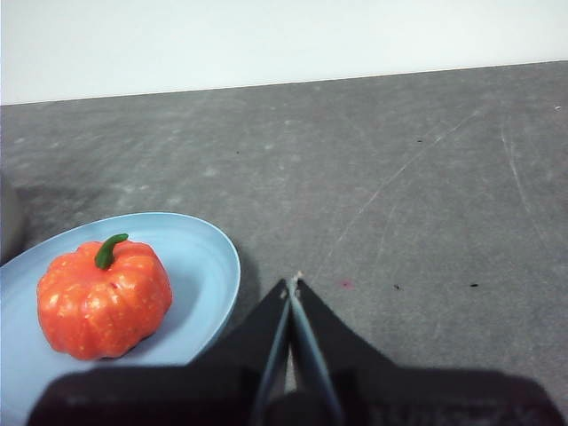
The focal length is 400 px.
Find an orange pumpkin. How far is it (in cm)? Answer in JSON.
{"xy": [105, 298], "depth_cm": 23.4}
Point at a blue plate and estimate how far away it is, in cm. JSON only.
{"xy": [201, 256], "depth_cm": 33.3}
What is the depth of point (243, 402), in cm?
5.9
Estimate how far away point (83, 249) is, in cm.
26.9
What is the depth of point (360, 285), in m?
0.296
